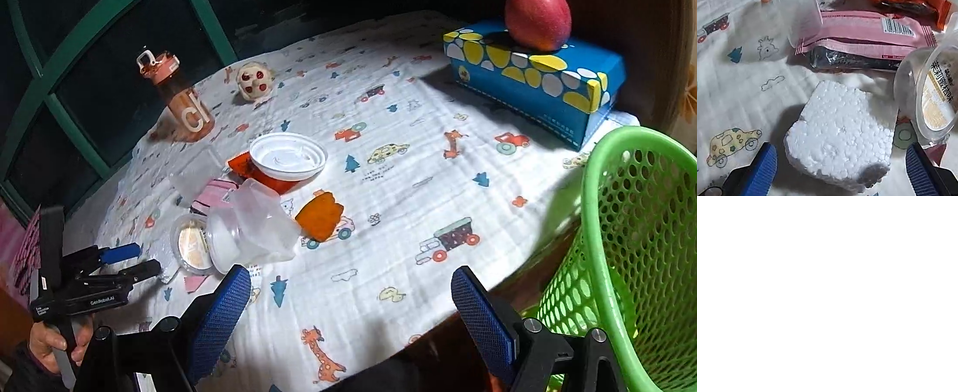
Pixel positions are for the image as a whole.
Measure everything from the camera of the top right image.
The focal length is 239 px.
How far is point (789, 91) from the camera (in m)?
0.192
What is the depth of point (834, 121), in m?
0.146
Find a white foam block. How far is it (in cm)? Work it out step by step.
Location: (839, 131)
Edge pixels: (791, 126), (893, 139)
Span in the image = sqrt((893 - 791)^2 + (139 - 126)^2) = 103 px
Real span: about 6.3 cm
Depth = focal length * real span / span in the image = 239 * 6.3 / 103 = 14.6 cm
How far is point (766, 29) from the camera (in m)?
0.234
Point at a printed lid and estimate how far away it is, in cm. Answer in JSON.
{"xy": [951, 82], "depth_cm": 16.3}
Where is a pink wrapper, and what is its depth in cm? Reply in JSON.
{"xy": [863, 35], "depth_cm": 19.9}
